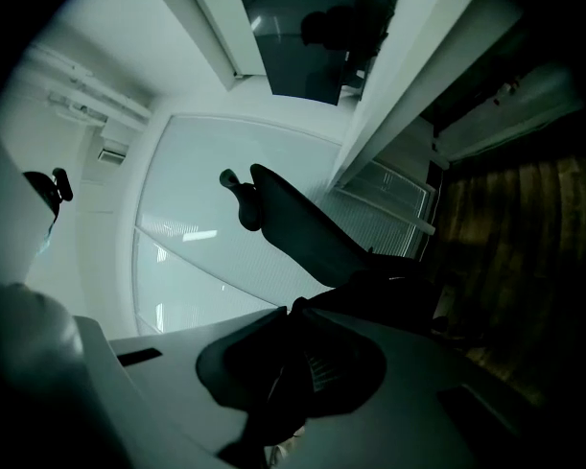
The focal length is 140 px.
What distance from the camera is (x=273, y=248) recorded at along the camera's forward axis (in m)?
0.950

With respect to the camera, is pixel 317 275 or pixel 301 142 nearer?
pixel 317 275

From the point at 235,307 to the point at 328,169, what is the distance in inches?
47.41

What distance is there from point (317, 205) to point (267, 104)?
2.869 ft

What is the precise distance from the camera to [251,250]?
0.967 metres

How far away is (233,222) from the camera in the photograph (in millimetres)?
966

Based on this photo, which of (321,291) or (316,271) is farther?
(321,291)

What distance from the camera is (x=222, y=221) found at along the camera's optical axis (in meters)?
0.972

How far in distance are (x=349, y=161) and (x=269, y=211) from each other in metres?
0.325

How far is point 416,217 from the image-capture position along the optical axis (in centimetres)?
82.4

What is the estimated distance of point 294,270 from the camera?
95.0 centimetres

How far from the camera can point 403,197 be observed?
85.3cm

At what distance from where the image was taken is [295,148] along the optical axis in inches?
35.34

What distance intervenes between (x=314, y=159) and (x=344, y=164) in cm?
56.1

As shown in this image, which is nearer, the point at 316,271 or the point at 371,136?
the point at 371,136

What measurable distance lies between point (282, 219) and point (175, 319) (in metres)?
1.572

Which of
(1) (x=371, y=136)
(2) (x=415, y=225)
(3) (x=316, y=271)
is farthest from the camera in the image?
(2) (x=415, y=225)

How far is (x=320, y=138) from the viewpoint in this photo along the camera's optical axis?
2.862 ft

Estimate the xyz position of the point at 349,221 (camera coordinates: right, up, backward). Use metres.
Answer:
(0.366, 0.087, -0.903)

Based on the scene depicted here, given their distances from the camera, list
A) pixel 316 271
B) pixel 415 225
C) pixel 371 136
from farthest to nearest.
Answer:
pixel 415 225, pixel 316 271, pixel 371 136

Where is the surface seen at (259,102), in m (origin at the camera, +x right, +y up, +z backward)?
(-0.255, 1.016, -0.871)

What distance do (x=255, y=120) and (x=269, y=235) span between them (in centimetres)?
87.7

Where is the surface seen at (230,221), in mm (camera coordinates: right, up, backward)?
(-436, 94, -967)
